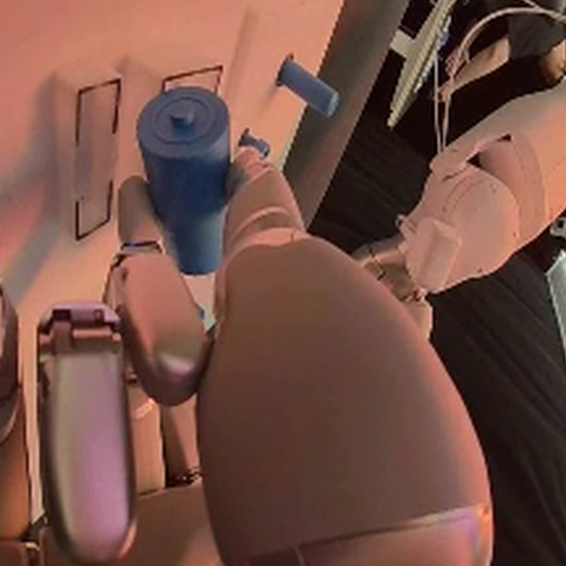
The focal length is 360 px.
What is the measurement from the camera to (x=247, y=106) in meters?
0.214

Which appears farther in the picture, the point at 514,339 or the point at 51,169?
the point at 514,339

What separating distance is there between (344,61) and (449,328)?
1591 mm

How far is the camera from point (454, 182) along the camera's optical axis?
1.066ft

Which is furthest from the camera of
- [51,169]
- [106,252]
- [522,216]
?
[522,216]

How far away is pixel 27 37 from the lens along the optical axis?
0.074 meters

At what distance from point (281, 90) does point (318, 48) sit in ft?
0.206

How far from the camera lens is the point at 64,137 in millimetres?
101

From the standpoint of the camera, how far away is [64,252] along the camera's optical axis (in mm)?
136

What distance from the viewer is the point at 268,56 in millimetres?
207

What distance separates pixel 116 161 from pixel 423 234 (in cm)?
28.5

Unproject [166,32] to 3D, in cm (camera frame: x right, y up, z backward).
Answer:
(-4.5, 8.3, -12.5)

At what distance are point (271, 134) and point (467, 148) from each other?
0.666ft

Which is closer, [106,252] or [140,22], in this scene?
[140,22]

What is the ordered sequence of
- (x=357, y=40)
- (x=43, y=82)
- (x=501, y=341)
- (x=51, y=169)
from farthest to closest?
(x=501, y=341) → (x=357, y=40) → (x=51, y=169) → (x=43, y=82)

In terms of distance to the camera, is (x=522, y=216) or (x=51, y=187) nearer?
(x=51, y=187)

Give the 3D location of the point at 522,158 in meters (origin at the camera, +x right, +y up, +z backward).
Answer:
(0.246, 0.097, -0.309)

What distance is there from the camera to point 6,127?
83 mm

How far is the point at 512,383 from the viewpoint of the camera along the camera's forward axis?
1.696 metres

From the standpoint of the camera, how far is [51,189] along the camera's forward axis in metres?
0.112

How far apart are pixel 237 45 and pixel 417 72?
64.02 inches

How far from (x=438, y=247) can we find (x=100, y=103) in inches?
11.81

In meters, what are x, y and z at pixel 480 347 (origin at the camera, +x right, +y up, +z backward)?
(1.059, -0.269, -1.736)
